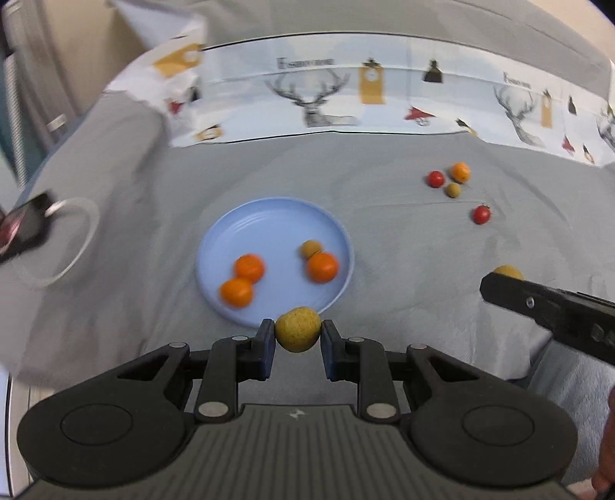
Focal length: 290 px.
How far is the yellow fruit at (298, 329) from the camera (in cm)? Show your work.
True size ≈ 2.1 cm
Opposite edges: (289, 311), (308, 349)
Size in the image = sqrt((308 - 289)^2 + (349 - 311)^2) = 42 px
Depth = focal length * true size / size in the image = 290 * 2.1 / 42 = 14.5 cm
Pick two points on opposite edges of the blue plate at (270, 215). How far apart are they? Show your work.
True size ≈ 19.9 cm
Opposite edges: (196, 276), (350, 243)
Size in the image = sqrt((350 - 196)^2 + (276 - 243)^2) = 157 px
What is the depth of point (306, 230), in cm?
39.7
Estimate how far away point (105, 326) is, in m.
0.262
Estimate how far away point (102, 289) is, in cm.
27.7
